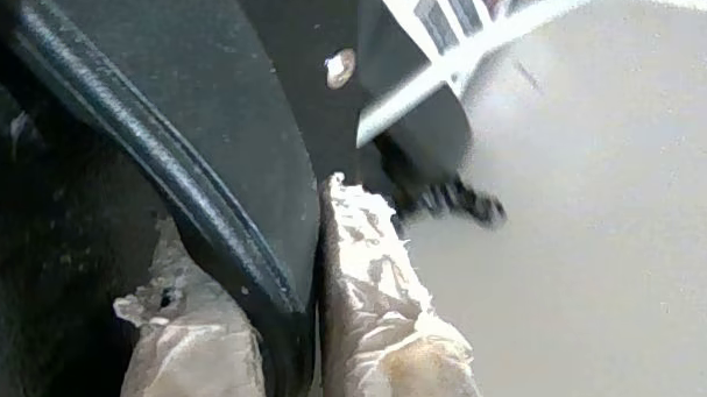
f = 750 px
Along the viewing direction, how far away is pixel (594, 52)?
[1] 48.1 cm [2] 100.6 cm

[1] 48.1 cm

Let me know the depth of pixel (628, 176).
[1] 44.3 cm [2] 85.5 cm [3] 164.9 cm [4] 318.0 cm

[1] 44.3 cm

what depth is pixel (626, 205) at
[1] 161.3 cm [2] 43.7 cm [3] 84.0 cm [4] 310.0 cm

[2] 43.7 cm

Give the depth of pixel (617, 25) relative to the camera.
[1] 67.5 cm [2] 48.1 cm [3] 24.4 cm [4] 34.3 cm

[2] 48.1 cm

